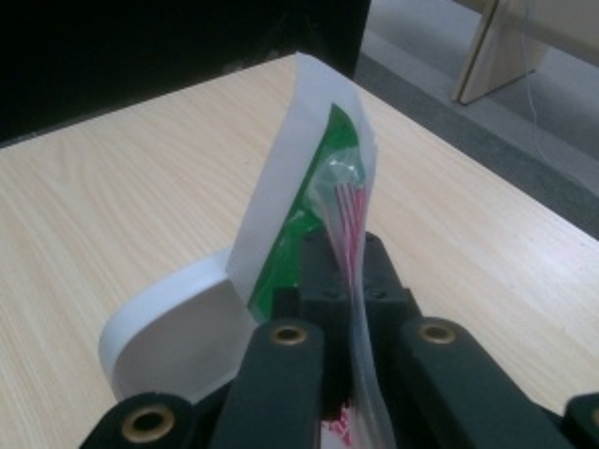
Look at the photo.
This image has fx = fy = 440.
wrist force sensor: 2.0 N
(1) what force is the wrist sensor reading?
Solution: 2.0 N
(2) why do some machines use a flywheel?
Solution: It stores rotational energy and smooths out changes in speed.
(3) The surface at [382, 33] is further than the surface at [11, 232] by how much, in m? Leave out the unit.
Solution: 1.870
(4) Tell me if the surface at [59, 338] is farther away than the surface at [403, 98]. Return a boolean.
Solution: false
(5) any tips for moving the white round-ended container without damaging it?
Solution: Grip it gently by the sides, since its walls look thin and could bend.
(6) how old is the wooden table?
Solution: can't tell from the photo
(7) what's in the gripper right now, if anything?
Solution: a clear plastic packet with pink stripes
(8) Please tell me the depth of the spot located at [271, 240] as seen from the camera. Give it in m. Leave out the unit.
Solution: 0.119
